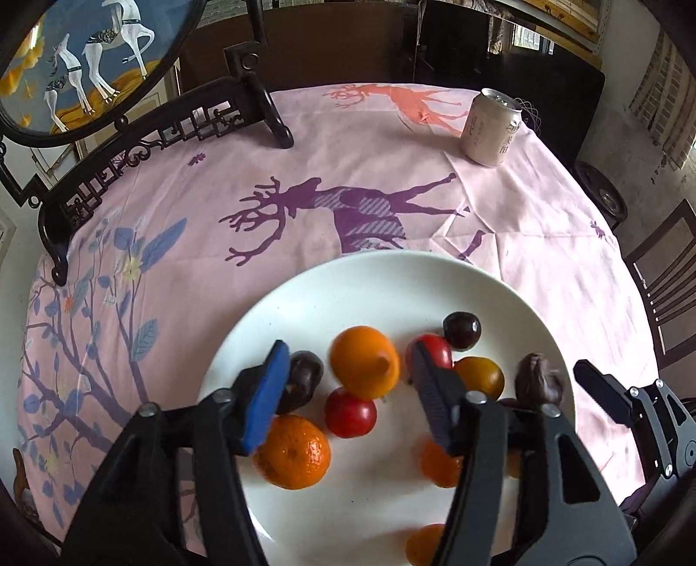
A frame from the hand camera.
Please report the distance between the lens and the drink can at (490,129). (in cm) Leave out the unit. 23.9
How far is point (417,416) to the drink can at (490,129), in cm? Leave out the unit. 29.6
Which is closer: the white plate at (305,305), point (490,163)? white plate at (305,305)
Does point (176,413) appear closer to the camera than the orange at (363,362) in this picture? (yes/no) Yes
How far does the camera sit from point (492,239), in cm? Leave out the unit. 21.7
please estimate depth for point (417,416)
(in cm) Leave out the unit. 15.3
